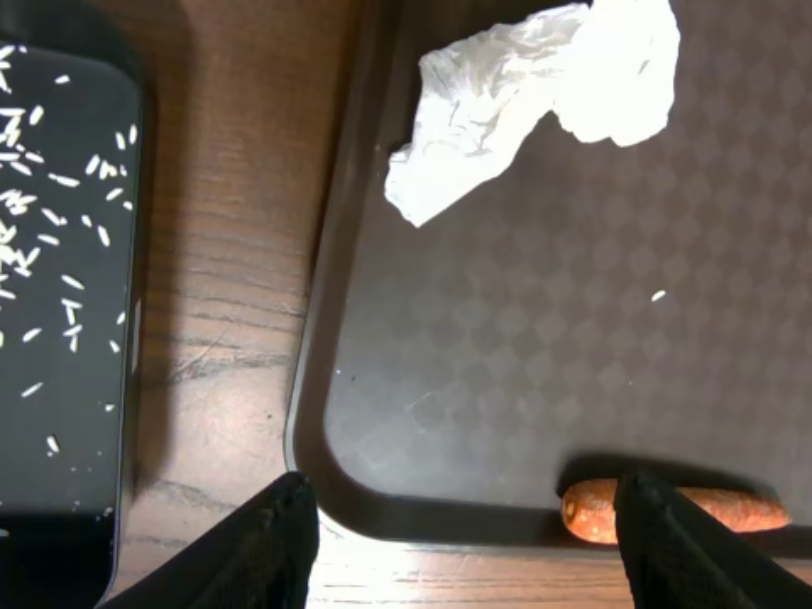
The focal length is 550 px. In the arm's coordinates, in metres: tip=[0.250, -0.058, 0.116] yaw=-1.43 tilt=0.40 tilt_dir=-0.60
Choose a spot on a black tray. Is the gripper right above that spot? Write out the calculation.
Black tray: pixel (504, 381)
Going straight down, the gripper lands at: (371, 340)
Gap right in the image: about 0.055 m
Gap up in the image: about -0.020 m
Image right, in the arm's axes = (cos(yaw), sin(yaw)) = (cos(-1.43), sin(-1.43)) = (0.140, -0.990)
Image up, in the arm's axes = (-sin(yaw), cos(yaw)) = (0.990, 0.140)
Move = gap right * image right + gap up * image up = 0.055 * (0.140, -0.990) + (-0.020) * (0.990, 0.140) = (-0.012, -0.057) m
Target = tip + move = (0.250, -0.058) + (-0.012, -0.057) = (0.238, -0.115) m
Length of the move = sqrt((-0.012)^2 + (-0.057)^2) = 0.058 m
Lined up (within 0.02 m)? 0.058 >= 0.02, so no
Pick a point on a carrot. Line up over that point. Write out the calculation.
Carrot: pixel (750, 513)
Going straight down, the gripper lands at: (371, 340)
Gap right in the image: about 0.175 m
Gap up in the image: about -0.089 m
Image right, in the arm's axes = (cos(yaw), sin(yaw)) = (cos(-1.43), sin(-1.43)) = (0.140, -0.990)
Image up, in the arm's axes = (-sin(yaw), cos(yaw)) = (0.990, 0.140)
Move = gap right * image right + gap up * image up = 0.175 * (0.140, -0.990) + (-0.089) * (0.990, 0.140) = (-0.064, -0.186) m
Target = tip + move = (0.250, -0.058) + (-0.064, -0.186) = (0.186, -0.244) m
Length of the move = sqrt((-0.064)^2 + (-0.186)^2) = 0.197 m
Lined up before moving (within 0.02 m)? 0.197 >= 0.02, so no
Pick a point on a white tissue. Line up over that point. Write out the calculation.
White tissue: pixel (581, 65)
Going straight down, the gripper lands at: (371, 340)
Gap right in the image: about 0.064 m
Gap up in the image: about 0.098 m
Image right, in the arm's axes = (cos(yaw), sin(yaw)) = (cos(-1.43), sin(-1.43)) = (0.140, -0.990)
Image up, in the arm's axes = (-sin(yaw), cos(yaw)) = (0.990, 0.140)
Move = gap right * image right + gap up * image up = 0.064 * (0.140, -0.990) + 0.098 * (0.990, 0.140) = (0.106, -0.050) m
Target = tip + move = (0.250, -0.058) + (0.106, -0.050) = (0.356, -0.108) m
Length of the move = sqrt(0.106^2 + (-0.050)^2) = 0.117 m
Lined up before moving (within 0.02 m)? 0.117 >= 0.02, so no
